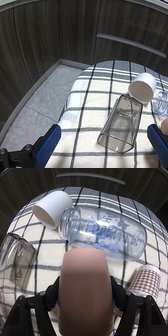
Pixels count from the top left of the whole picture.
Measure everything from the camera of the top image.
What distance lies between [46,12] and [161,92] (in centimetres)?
90.6

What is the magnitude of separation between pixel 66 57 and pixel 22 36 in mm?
570

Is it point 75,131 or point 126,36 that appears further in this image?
point 126,36

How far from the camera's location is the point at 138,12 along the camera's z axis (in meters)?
0.540

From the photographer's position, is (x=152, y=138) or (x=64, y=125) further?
(x=64, y=125)

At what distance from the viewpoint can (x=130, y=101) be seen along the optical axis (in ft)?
0.584

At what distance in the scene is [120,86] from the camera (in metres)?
0.293

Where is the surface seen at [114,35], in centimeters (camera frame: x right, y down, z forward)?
(21.7, -38.8, 74.4)

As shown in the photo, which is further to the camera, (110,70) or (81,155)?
(110,70)

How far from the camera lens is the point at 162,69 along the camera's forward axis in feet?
2.340

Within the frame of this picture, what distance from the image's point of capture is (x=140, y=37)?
0.659 metres

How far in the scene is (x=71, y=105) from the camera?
24.8 centimetres

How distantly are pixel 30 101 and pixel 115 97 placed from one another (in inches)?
32.15

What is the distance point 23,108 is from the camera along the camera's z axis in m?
0.795

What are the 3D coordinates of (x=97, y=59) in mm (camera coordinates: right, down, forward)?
(116, -226, 958)

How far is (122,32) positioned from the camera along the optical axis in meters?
0.700

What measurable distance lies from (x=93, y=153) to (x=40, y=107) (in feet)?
2.453

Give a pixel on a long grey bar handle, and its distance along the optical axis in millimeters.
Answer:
(131, 43), 720 millimeters
